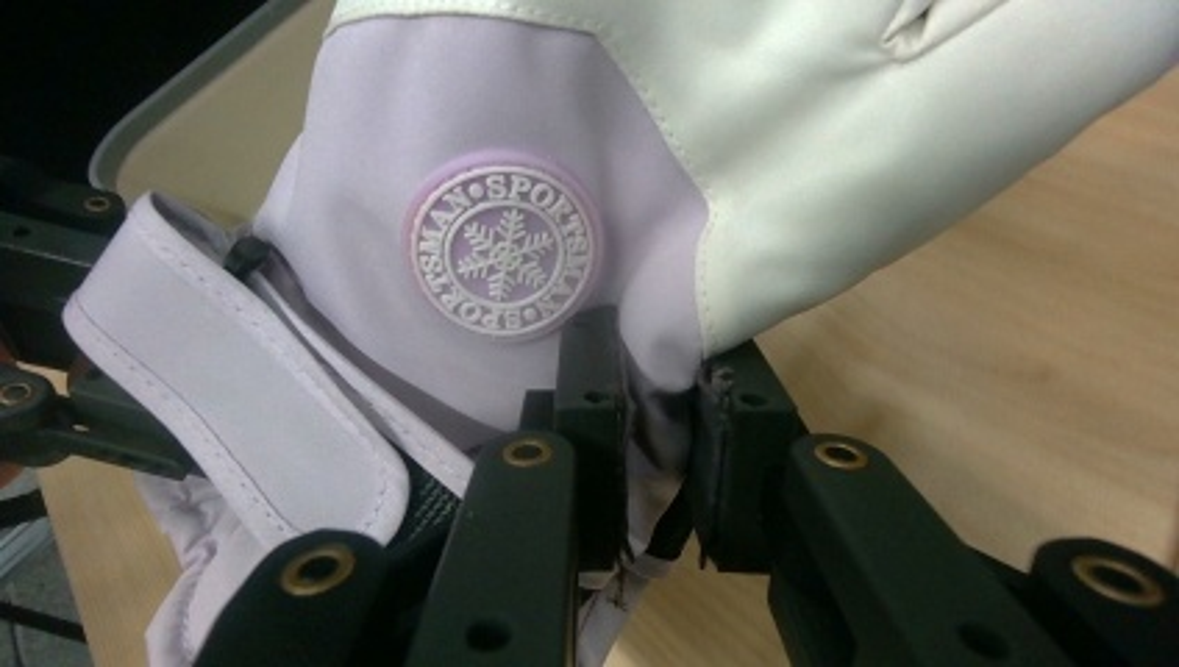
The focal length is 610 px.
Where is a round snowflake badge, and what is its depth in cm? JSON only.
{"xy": [504, 226], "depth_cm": 9.2}
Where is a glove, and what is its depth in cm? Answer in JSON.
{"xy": [674, 159], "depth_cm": 8.9}
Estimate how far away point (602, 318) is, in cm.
9.9
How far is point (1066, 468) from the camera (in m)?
0.200
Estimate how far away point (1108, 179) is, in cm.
24.3
